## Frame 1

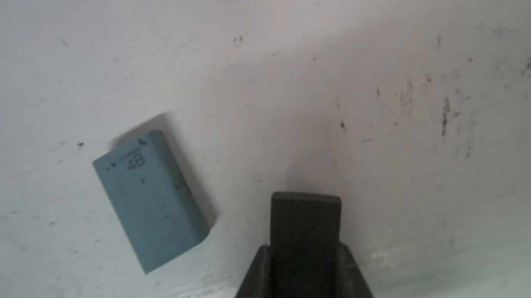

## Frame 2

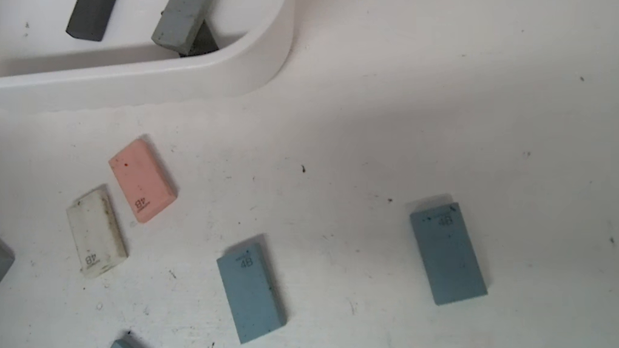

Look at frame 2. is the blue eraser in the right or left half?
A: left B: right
B
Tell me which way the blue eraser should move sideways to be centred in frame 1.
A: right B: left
A
